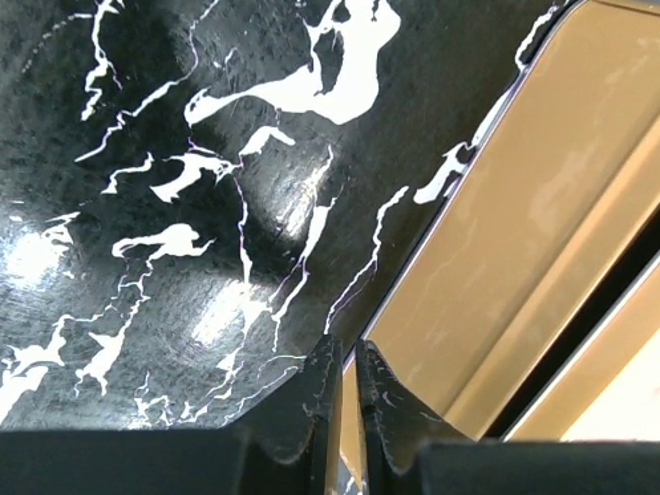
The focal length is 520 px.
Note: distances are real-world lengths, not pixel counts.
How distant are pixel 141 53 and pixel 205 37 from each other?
0.01m

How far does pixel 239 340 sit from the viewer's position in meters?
0.16

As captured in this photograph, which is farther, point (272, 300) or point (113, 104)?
point (272, 300)

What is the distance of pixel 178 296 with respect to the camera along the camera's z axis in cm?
14.2

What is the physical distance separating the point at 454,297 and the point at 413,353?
2.3cm

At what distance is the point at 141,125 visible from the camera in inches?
4.56

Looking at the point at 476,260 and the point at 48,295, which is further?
the point at 476,260

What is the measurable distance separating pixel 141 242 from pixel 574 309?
0.11m

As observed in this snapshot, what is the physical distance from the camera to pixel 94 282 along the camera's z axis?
5.08 inches

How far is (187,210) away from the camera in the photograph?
5.14 inches

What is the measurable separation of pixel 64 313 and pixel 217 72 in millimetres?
69

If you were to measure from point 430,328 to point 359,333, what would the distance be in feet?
0.10

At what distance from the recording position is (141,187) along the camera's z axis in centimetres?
12.3

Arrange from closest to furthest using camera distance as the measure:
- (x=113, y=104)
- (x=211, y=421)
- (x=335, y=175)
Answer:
(x=113, y=104)
(x=335, y=175)
(x=211, y=421)

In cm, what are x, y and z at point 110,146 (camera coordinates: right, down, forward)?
(-4.7, -2.2, 11.5)

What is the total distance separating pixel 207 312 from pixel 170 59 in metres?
0.07

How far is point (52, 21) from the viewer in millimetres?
100

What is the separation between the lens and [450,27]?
0.448 feet

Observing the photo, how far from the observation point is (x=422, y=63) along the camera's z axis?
0.14 m

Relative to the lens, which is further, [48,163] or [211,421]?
[211,421]

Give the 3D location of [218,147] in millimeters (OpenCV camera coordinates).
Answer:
(-26, -23, 126)

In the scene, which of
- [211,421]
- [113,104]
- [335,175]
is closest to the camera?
[113,104]

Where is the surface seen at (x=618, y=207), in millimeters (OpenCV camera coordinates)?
(71, -10, 124)
